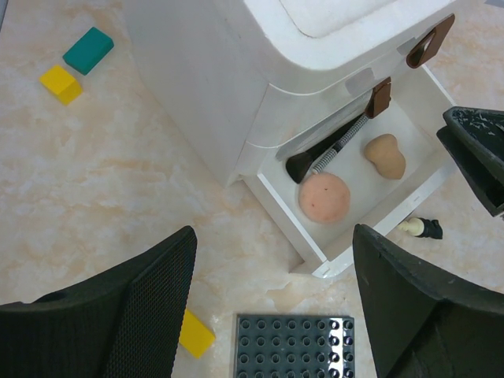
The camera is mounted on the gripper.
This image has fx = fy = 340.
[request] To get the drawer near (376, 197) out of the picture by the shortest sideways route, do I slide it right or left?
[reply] right
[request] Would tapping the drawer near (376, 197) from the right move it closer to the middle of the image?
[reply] yes
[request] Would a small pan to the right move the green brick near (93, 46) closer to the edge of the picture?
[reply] yes
